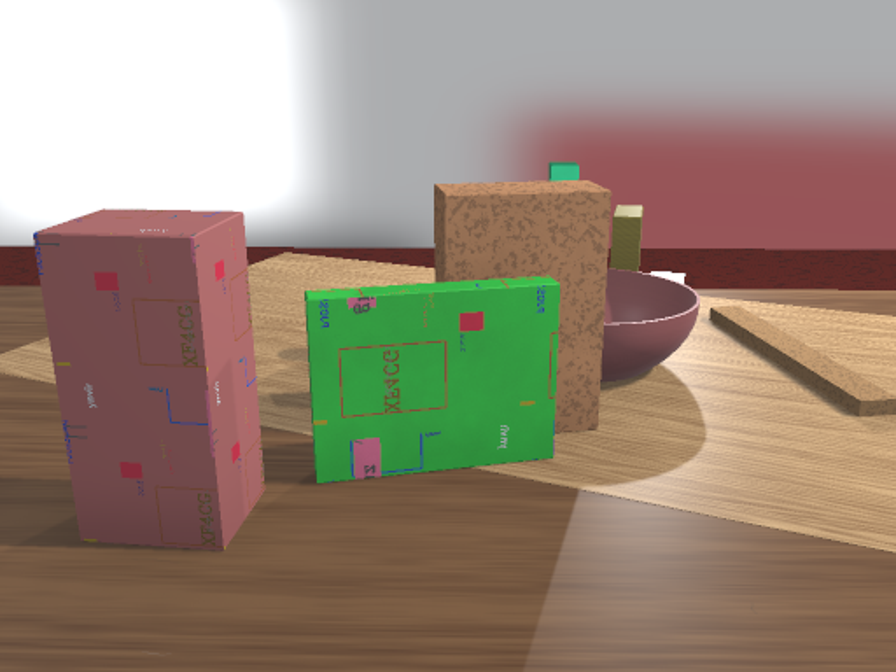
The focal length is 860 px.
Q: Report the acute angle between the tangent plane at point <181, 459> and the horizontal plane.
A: 90°
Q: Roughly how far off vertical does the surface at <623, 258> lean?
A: 0°
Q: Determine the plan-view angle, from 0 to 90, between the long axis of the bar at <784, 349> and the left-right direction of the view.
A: 81°
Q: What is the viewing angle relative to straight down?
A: 72°
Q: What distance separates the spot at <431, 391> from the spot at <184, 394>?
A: 139 millimeters
